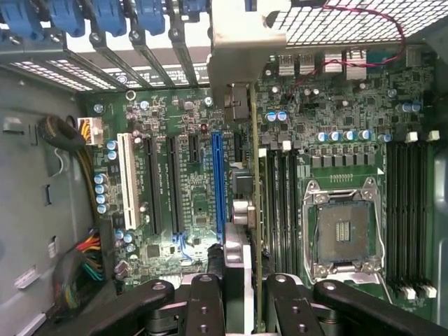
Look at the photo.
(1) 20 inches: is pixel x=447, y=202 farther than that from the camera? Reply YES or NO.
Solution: NO.
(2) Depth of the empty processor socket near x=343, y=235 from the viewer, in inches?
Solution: 10.4 inches.
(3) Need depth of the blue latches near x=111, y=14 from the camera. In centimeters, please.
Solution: 12.5 centimeters.
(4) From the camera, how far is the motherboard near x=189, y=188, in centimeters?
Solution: 25.7 centimeters.
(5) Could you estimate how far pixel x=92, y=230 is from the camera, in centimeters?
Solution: 23.7 centimeters.
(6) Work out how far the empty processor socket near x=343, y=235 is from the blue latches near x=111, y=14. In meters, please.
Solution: 0.255 meters.
